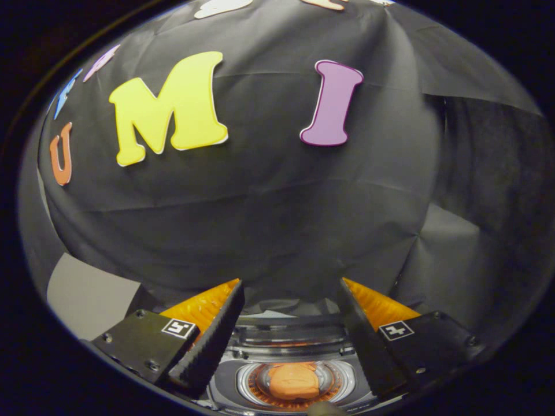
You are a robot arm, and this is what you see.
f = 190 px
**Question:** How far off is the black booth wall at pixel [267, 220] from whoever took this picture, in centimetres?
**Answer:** around 56.4 cm

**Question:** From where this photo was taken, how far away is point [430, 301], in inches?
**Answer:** around 15.8 in

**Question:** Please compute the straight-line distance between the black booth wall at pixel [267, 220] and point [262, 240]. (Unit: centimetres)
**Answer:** around 8.7 cm

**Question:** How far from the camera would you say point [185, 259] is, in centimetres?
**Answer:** around 59.5 cm

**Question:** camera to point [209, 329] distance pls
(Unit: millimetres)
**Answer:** around 71 mm

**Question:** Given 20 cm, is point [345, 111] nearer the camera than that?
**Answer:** no

